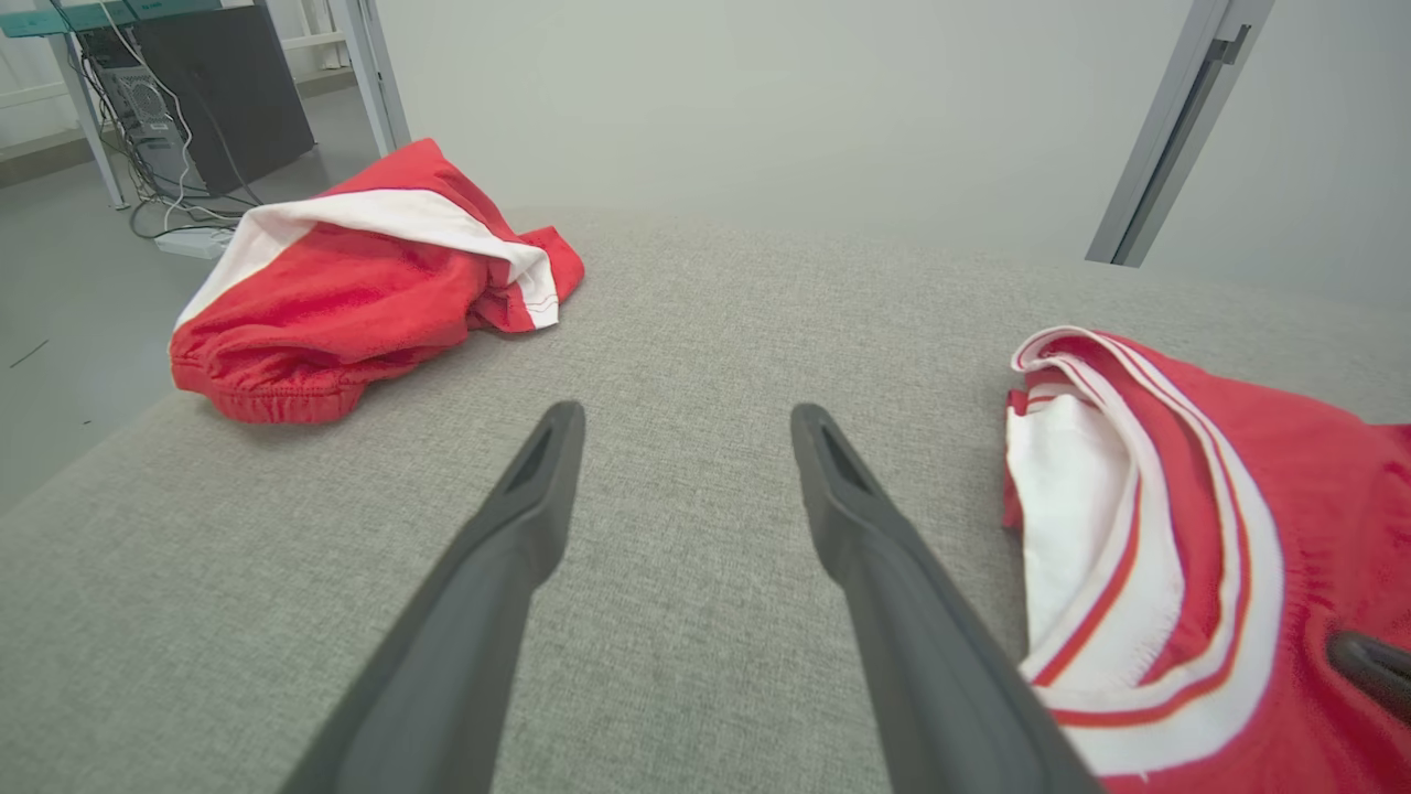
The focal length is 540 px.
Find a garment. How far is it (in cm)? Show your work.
Location: (365, 271)
Edges: (322, 194), (401, 374)
Apparent size = sqrt((401 - 322)^2 + (374 - 194)^2) = 197 px
Actual size: about 9.6 cm
Depth = focal length * actual size / apparent size = 540 * 9.6 / 197 = 26.3 cm
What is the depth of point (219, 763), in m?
0.145
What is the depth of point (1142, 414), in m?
0.185
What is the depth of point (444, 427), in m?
0.237
